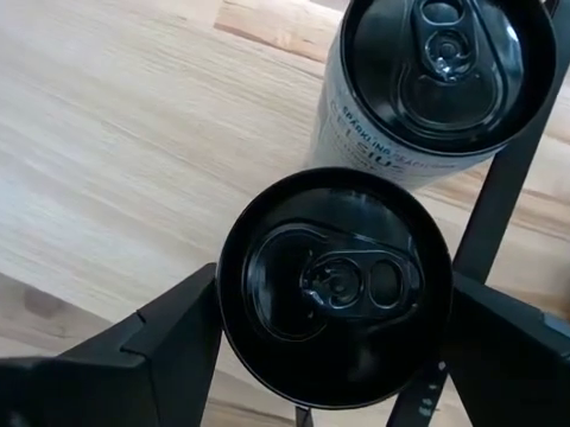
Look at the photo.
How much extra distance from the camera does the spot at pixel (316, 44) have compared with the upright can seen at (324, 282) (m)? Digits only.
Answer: 0.213
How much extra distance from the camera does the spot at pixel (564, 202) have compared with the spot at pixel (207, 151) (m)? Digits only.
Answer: 0.043
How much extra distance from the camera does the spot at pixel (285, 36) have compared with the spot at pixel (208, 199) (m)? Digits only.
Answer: 0.056
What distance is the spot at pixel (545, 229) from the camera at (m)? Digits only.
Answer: 0.293
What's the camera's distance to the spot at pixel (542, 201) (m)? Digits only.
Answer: 0.294
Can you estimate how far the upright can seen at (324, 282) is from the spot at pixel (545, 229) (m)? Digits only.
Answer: 0.282
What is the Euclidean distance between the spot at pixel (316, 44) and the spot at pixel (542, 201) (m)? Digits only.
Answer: 0.217
